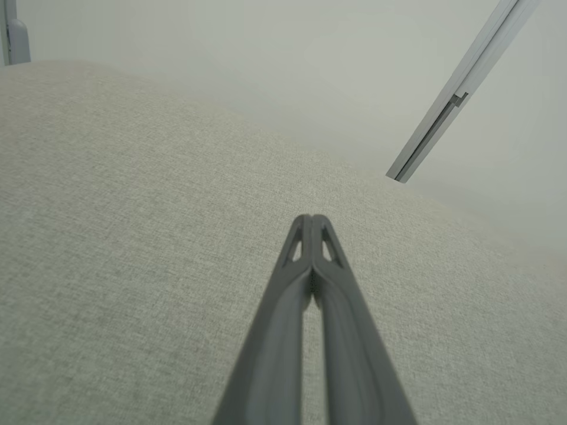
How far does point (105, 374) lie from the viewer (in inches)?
5.78

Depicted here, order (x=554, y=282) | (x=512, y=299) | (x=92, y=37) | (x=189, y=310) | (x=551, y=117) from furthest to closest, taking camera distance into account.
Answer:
(x=92, y=37) → (x=551, y=117) → (x=554, y=282) → (x=512, y=299) → (x=189, y=310)

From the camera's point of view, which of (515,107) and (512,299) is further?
(515,107)

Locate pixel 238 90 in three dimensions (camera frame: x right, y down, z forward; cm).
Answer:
(-10.8, -29.4, 70.6)

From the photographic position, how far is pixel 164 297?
18.1 centimetres

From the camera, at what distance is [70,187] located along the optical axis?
0.725 ft

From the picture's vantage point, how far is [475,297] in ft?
0.87

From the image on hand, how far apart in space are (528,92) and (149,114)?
2.433ft

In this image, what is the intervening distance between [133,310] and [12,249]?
0.08 metres

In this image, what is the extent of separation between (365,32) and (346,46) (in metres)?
0.05

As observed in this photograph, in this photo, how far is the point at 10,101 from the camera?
0.28 metres

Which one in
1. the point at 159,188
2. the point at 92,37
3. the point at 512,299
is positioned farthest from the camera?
the point at 92,37

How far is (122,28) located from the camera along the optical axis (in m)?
0.68

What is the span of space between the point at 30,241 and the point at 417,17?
0.69 meters

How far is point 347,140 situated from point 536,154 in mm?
470

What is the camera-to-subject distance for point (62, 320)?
158 mm

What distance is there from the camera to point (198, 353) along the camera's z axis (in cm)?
16.4

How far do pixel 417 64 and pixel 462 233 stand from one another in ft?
1.38

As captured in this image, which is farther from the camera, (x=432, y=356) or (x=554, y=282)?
(x=554, y=282)

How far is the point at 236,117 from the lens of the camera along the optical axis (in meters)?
0.41

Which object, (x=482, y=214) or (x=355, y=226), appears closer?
(x=355, y=226)

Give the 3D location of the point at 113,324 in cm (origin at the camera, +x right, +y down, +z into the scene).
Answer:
(-8.9, 5.9, 16.3)

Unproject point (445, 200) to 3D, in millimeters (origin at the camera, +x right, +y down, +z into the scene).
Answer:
(450, -33, 760)
